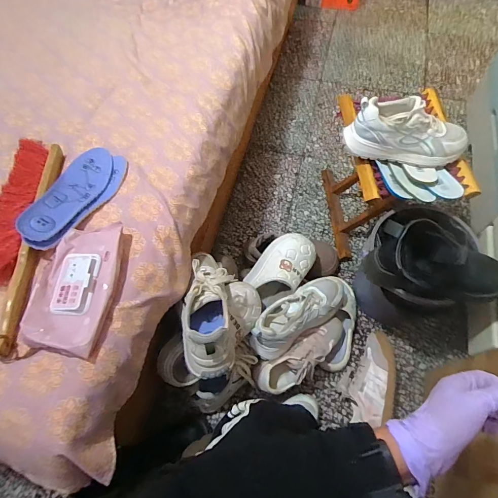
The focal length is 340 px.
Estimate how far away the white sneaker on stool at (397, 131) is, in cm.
70.4
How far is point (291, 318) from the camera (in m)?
0.74
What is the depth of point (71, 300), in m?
0.49
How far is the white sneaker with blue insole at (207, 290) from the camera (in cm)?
62.2
